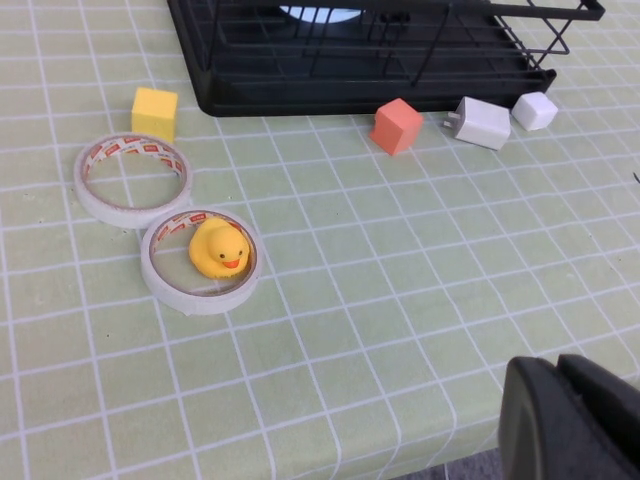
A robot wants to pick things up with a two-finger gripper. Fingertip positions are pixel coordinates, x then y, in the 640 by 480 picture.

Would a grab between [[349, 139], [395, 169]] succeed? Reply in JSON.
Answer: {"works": false, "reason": "misses"}

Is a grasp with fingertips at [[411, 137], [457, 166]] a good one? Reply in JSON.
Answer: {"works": false, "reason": "finger_hits_object"}

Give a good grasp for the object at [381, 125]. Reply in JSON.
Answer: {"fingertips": [[368, 118], [417, 151]]}

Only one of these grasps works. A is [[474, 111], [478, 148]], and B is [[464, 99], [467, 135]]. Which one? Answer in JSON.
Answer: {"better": "A", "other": "finger_hits_object"}

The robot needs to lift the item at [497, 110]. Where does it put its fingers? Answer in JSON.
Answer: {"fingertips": [[437, 118], [508, 146]]}

